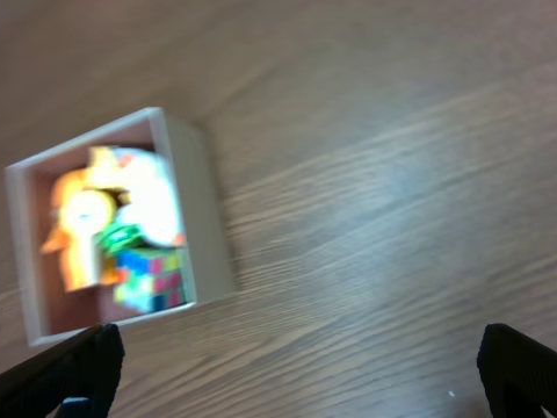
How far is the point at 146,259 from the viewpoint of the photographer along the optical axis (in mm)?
377

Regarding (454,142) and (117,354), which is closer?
(117,354)

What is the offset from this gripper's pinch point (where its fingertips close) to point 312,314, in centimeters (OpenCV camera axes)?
(3.2, 7.4, 29.5)

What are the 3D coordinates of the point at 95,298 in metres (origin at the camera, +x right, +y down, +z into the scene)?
(-0.224, 0.111, 0.472)

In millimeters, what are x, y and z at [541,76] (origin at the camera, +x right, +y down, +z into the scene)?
(243, -123, 334)

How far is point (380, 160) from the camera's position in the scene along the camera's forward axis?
0.378m

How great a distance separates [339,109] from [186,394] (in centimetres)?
36.0

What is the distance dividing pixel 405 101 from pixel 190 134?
229 millimetres

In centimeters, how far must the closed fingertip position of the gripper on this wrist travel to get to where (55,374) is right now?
5.1

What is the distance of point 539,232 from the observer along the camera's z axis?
0.325 metres

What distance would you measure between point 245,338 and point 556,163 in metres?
0.350

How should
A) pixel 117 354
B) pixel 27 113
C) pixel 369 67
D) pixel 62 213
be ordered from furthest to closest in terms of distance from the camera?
pixel 27 113
pixel 62 213
pixel 369 67
pixel 117 354

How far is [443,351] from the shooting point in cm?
34.4

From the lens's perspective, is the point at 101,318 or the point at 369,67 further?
the point at 101,318

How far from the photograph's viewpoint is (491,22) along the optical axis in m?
0.352

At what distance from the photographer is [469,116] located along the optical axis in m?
0.352

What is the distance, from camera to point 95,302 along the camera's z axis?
471 mm

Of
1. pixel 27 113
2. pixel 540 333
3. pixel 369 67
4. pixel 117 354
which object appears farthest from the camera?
pixel 27 113

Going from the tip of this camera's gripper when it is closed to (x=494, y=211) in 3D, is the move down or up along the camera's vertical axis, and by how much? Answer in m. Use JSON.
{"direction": "up", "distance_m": 0.032}

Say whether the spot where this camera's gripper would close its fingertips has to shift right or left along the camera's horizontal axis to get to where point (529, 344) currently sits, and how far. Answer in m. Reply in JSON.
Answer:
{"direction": "right", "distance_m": 0.048}

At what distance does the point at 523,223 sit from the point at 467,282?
2.90 inches

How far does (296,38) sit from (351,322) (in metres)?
0.312

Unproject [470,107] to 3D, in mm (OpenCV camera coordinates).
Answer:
(185, -98, 352)

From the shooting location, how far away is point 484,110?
348 mm

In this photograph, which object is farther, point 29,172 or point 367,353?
point 29,172

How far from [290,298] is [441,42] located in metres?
0.303

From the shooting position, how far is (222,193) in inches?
17.16
